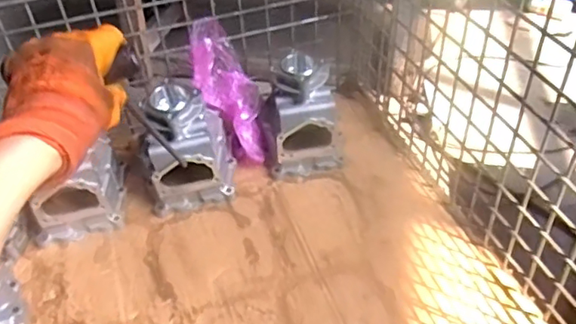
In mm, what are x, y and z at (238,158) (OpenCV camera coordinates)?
(-100, -6, 1145)

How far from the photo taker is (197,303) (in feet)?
3.018

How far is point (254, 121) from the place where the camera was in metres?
1.129

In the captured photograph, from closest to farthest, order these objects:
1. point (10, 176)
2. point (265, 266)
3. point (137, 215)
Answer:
point (10, 176) → point (265, 266) → point (137, 215)

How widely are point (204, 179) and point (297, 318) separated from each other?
31.3 cm

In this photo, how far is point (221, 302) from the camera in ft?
3.017

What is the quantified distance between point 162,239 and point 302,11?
544mm

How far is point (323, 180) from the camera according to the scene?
1.122 m

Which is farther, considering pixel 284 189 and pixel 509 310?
pixel 284 189

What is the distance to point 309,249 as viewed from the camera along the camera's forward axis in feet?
3.222

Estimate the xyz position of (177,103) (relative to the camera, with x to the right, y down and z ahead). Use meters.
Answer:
(-0.195, -0.103, 0.991)

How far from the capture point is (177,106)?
3.242ft

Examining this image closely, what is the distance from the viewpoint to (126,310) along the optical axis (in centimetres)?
91.3

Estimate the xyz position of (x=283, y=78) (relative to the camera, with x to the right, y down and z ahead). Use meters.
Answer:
(-0.009, -0.163, 1.087)

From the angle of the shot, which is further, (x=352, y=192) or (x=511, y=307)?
(x=352, y=192)

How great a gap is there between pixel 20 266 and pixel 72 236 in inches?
3.96

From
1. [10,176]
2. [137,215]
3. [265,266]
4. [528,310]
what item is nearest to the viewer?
[10,176]

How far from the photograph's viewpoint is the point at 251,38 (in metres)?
1.169

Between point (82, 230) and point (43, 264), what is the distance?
89 millimetres

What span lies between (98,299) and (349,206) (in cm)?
47.4

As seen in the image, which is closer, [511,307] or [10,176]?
[10,176]

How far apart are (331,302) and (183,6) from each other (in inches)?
24.41

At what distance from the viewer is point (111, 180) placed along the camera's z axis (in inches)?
41.71
